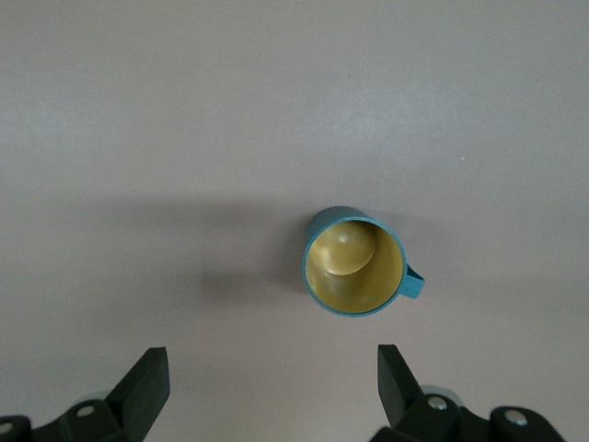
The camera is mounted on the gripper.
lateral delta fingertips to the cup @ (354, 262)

Approximately 0.073 metres to the right.

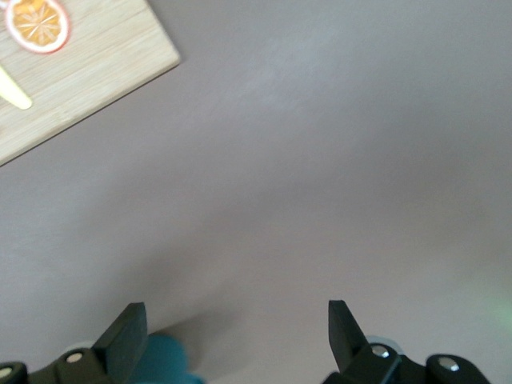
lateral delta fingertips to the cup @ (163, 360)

Approximately 0.095 metres to the left.

